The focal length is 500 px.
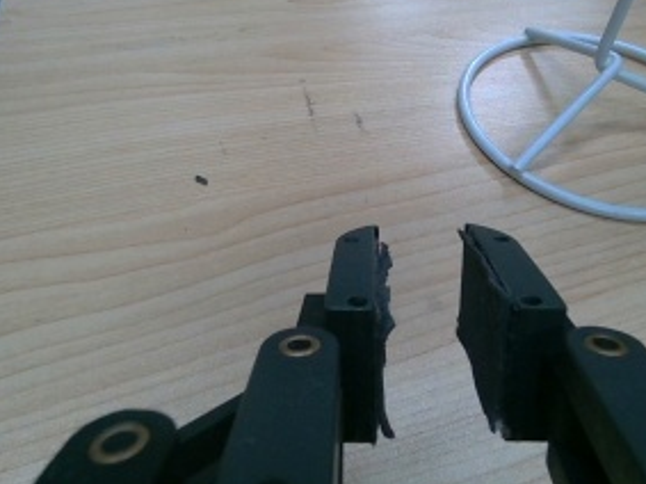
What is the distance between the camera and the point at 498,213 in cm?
19.9

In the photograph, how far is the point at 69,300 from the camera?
181 mm

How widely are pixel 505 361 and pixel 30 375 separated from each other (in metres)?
0.152

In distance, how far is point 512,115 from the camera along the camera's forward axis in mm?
237

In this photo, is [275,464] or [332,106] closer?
[275,464]

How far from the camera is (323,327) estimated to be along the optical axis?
8.2cm

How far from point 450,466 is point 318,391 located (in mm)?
99

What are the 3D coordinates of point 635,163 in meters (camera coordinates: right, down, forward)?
(0.144, -0.036, 0.215)

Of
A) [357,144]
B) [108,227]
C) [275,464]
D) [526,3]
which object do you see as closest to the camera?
[275,464]

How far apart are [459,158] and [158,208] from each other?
130 millimetres

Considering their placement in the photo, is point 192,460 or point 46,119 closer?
point 192,460

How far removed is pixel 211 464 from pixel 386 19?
28.2 centimetres

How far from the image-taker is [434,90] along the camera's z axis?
24.9cm

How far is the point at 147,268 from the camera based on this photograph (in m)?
0.188

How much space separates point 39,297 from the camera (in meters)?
0.182

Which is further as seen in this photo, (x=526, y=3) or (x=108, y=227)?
(x=526, y=3)

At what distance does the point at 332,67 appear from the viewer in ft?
0.860

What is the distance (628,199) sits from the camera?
0.661 feet

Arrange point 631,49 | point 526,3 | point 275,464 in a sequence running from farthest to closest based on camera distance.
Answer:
point 526,3
point 631,49
point 275,464

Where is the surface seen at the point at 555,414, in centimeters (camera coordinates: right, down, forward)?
(3.6, 2.6, 7.3)

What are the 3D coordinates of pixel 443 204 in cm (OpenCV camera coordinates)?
(5.1, -1.6, 20.3)

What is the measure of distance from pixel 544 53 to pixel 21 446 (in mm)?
293

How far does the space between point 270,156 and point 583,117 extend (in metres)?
0.154
